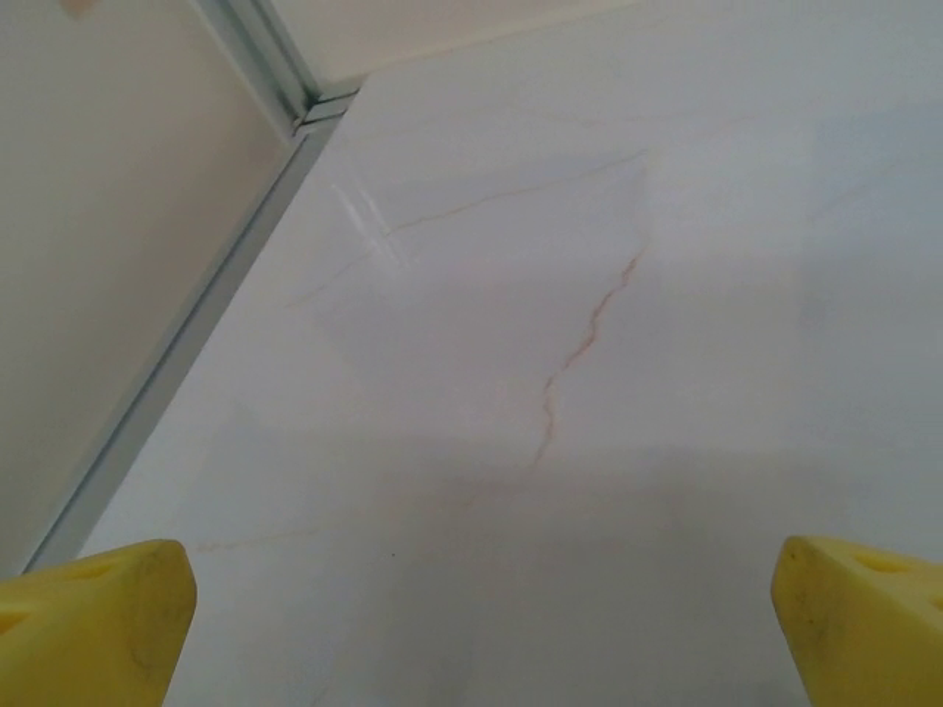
Q1. Say whether the metal rail at column 205, row 310 is left of the gripper.
a) Yes
b) No
A1. a

Q2. 60 centimetres forward along the gripper axis — would that still leave it short of the metal rail at column 205, row 310?
a) No
b) Yes
A2. a

